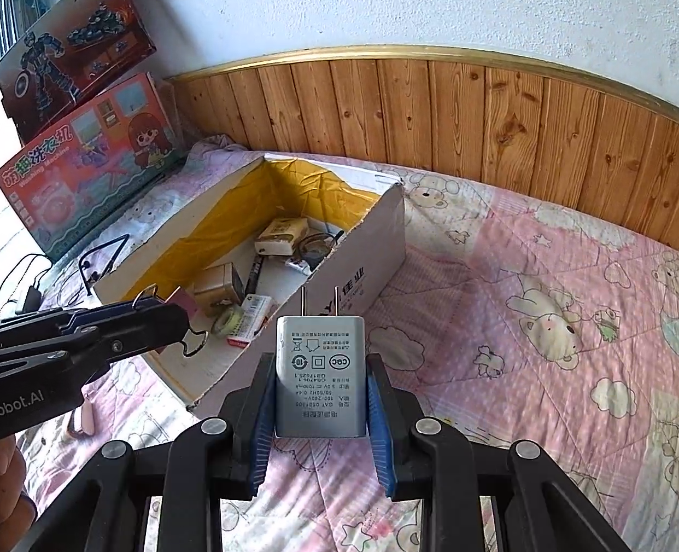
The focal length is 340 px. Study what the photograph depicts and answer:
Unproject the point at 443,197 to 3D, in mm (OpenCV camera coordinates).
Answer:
(162, -121, 500)

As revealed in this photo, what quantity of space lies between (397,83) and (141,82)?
24.60 inches

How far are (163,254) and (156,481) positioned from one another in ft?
1.224

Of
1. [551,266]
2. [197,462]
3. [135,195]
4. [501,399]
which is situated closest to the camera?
[197,462]

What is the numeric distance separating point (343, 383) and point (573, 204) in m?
0.532

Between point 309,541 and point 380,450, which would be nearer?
point 380,450

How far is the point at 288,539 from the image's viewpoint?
8.26 inches

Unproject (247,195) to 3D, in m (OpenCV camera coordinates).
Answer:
(-0.127, -0.113, 0.453)

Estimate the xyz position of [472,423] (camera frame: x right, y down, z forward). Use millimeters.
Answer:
(124, 134, 272)

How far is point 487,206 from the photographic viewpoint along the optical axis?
1.543ft

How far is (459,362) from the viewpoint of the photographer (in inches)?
12.55

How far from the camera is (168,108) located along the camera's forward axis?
0.701m

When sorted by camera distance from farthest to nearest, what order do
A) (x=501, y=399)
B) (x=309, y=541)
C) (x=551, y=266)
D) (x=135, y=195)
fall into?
1. (x=135, y=195)
2. (x=551, y=266)
3. (x=501, y=399)
4. (x=309, y=541)

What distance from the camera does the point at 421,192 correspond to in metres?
0.516

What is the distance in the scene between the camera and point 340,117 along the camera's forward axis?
1.791 ft

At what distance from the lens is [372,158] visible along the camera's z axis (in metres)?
0.568

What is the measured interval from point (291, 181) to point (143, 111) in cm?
55.4

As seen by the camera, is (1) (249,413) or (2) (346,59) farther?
(2) (346,59)

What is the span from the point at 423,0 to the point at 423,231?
0.348 meters

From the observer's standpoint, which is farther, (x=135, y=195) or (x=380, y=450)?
(x=135, y=195)

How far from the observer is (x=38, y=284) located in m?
0.563

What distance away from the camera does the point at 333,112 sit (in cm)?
54.3

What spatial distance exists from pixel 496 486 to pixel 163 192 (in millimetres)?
824
